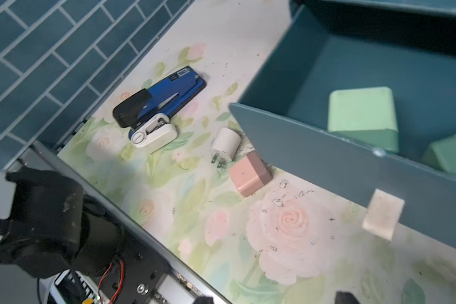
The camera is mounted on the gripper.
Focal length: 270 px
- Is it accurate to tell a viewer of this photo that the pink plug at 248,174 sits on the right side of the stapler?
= yes
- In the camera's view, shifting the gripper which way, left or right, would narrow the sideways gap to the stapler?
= left
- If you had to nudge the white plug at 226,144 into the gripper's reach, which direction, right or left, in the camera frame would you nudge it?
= right
